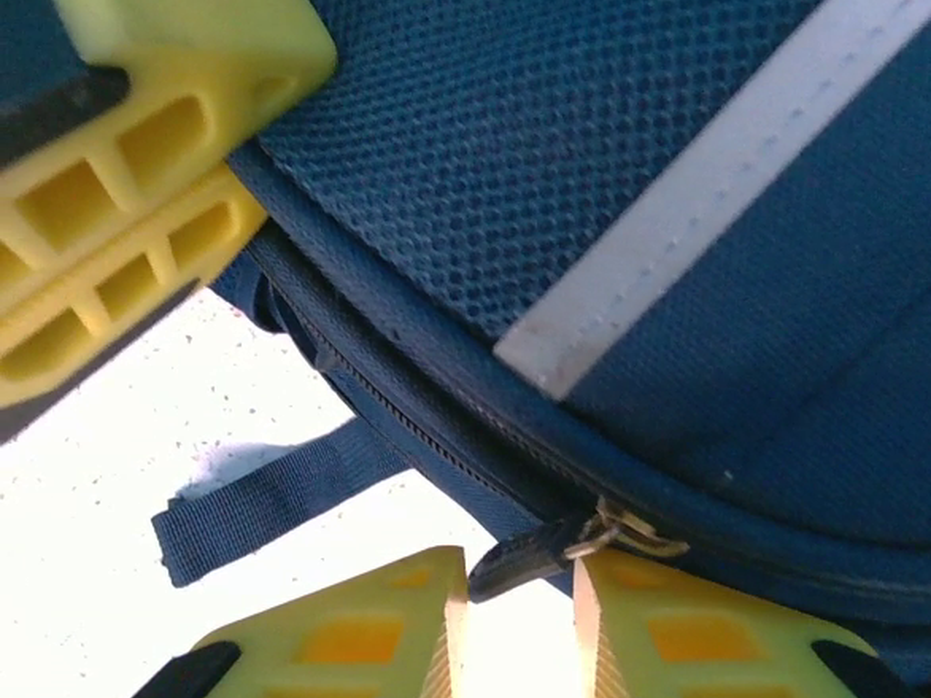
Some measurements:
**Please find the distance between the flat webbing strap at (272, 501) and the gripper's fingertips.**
5.6 inches

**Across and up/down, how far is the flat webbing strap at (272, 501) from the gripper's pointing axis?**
3.2 inches to the left; 2.6 inches down

